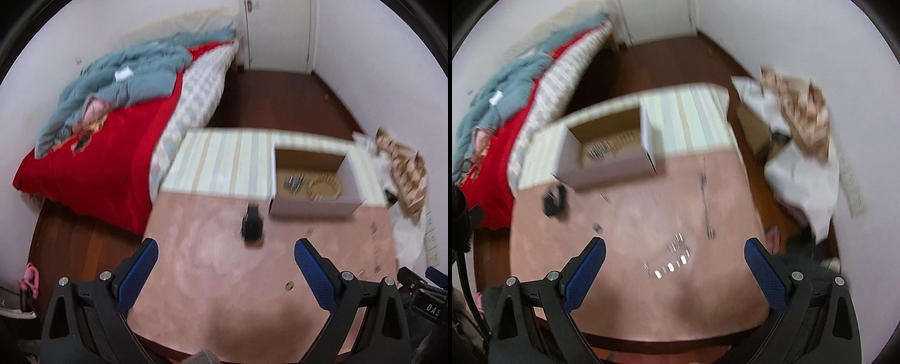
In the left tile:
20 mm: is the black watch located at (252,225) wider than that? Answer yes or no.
Yes
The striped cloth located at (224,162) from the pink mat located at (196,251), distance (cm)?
21.5 cm
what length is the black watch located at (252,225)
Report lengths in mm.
69 mm
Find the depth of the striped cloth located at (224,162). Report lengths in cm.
40.4 cm
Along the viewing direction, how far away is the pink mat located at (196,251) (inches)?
11.6 in
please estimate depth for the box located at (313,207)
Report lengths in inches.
11.0 in
